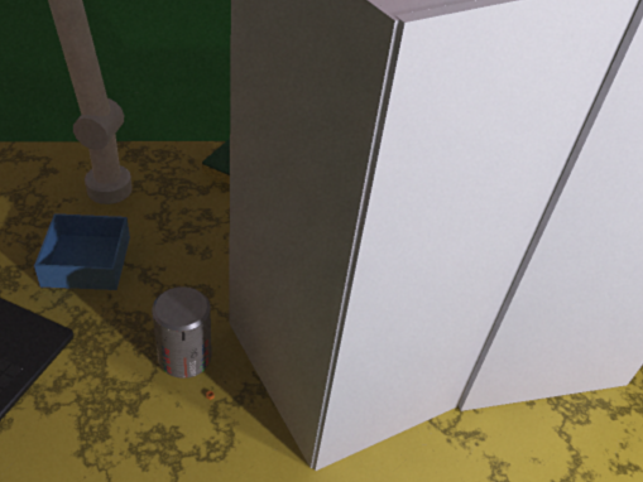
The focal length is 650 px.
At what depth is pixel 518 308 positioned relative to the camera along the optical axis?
0.745 m

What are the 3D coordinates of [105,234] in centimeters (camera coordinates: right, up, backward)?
(-35.4, 1.1, -104.2)

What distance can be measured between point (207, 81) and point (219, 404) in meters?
2.218

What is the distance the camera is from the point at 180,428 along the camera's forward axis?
2.689ft

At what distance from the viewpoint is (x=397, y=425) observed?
833 mm

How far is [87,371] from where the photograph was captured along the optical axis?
86.3 centimetres

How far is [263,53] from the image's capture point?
0.586 m

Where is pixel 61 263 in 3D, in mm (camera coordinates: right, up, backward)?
(-409, -35, -995)

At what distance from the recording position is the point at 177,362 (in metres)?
0.844

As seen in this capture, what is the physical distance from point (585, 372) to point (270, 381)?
0.412m

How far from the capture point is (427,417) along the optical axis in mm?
864

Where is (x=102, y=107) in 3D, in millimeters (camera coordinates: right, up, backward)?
(-344, 210, -999)

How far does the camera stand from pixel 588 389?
0.927m

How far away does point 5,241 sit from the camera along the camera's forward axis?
1019mm
